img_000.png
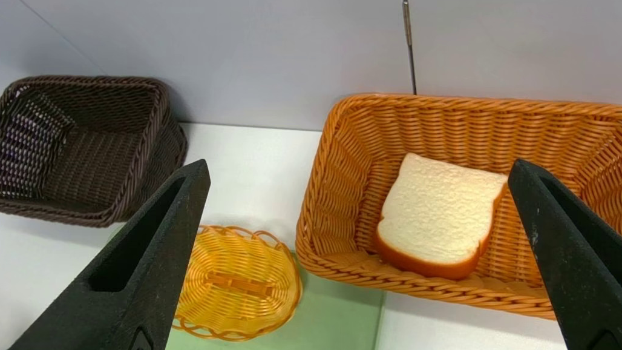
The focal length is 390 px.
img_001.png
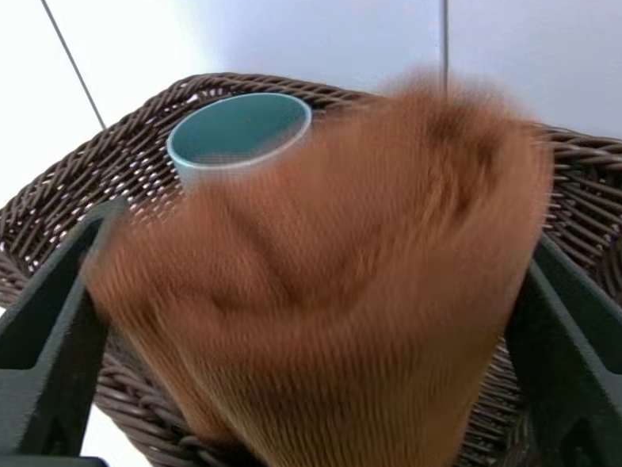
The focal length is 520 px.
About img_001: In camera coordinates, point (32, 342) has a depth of 8.2 centimeters.
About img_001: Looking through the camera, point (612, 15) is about 19.1 centimeters away.
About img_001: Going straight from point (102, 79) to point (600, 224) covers 44.7 centimeters.
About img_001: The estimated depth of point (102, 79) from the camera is 48.8 centimeters.
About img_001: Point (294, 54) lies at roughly 30.3 centimeters from the camera.
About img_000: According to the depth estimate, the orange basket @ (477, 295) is 30.6 centimeters from the camera.
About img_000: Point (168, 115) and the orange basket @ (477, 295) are 40.7 centimeters apart.
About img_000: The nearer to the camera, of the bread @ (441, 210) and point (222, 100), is the bread @ (441, 210).
